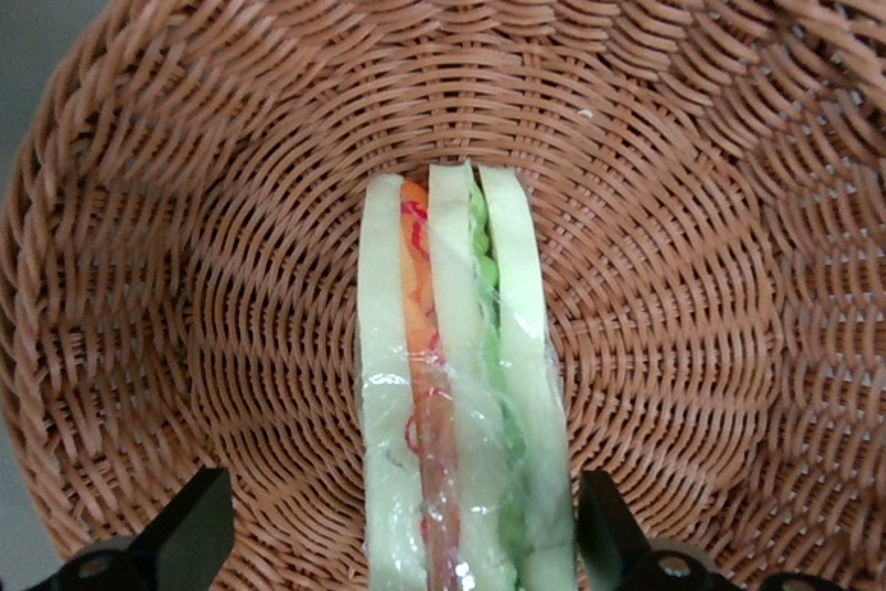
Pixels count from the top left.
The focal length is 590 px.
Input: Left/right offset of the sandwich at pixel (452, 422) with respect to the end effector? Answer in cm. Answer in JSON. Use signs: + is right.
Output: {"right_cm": 1.2}
